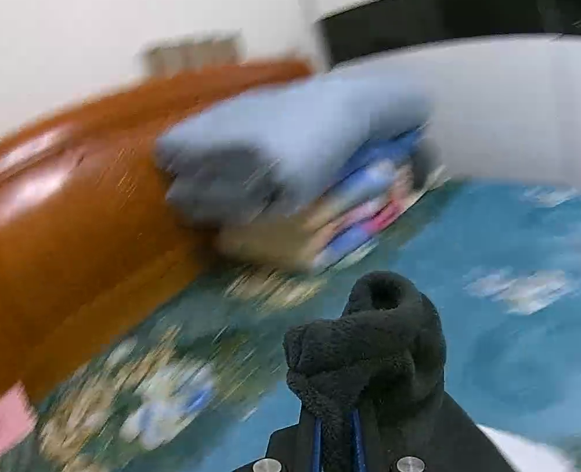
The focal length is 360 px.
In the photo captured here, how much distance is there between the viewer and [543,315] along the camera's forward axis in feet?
1.53

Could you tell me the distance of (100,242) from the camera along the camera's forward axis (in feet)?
2.70

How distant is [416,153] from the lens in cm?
103.9

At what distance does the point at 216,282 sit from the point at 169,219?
22.2 cm

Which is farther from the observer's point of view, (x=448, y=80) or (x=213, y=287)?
(x=448, y=80)

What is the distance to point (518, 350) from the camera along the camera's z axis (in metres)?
0.42

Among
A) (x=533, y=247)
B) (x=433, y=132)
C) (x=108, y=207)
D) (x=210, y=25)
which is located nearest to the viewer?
(x=533, y=247)

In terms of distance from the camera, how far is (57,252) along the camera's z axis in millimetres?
745

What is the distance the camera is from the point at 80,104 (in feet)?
2.78

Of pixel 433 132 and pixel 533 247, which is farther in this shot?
pixel 433 132

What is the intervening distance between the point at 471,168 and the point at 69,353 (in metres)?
1.57

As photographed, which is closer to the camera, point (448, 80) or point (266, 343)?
point (266, 343)

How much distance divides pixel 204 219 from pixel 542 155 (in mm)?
1246

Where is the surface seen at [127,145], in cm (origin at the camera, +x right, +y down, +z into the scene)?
(-44.2, -26.2, 88.5)

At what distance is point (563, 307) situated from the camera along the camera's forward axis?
0.46m

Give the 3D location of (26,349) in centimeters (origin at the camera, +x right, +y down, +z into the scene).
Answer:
(-66.1, 23.2, 66.8)

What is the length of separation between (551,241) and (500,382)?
46.5 centimetres

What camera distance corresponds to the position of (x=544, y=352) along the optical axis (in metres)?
0.40

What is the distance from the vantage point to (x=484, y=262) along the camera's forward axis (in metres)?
0.67

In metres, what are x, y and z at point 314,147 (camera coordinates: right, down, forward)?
(0.044, -0.177, 0.696)

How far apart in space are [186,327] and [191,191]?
13.03 inches

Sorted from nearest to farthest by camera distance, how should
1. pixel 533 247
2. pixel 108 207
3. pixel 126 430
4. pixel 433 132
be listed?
pixel 126 430 → pixel 533 247 → pixel 108 207 → pixel 433 132

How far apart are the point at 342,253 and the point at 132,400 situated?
0.59 meters
